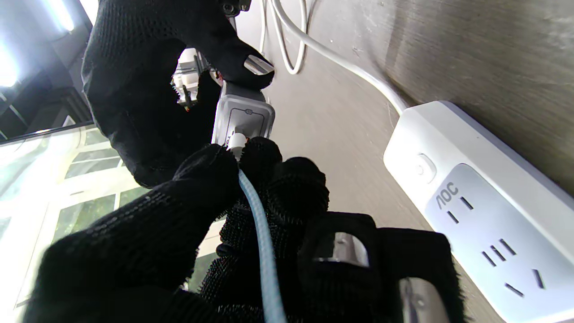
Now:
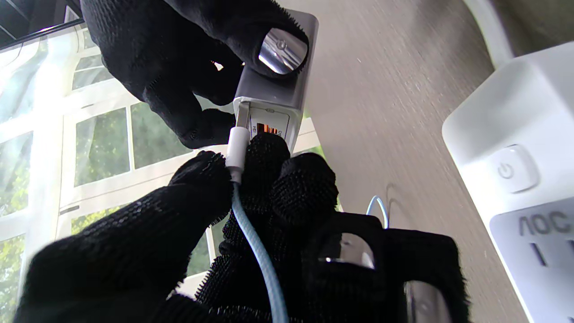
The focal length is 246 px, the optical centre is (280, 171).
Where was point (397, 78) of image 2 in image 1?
[356, 145]
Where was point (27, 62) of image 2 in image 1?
[24, 155]
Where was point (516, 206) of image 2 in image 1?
[432, 188]
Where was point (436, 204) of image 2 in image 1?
hidden
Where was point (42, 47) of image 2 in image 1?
[43, 143]
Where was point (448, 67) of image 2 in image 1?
[384, 130]
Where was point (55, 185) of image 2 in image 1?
[20, 273]
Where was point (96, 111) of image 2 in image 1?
[84, 198]
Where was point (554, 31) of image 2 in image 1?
[427, 99]
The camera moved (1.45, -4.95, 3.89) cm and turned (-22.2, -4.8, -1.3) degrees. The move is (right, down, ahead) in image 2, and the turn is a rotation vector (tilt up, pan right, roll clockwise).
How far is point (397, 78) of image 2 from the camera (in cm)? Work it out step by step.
Same point in image 1: (356, 145)
Lens distortion: small
Without the rotation = (356, 145) rotated by (22.2, 4.8, 1.3) degrees = (393, 38)
Shift in y = 38 - 78 = -40 px
Pixels from centre = 38 - 171 = -133 px
Depth = (focal length × move down - pixels from centre × move ahead) / shift = (246 × (-4.95) - (-133) × 3.89) / (-40) = (-1217.7 - (-517.37)) / (-40) = -700.33 / (-40) = 17.5 cm
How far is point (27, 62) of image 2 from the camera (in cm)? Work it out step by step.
Same point in image 1: (24, 155)
Lens distortion: too large to triangulate
Estimated depth ≈ 84.6 cm
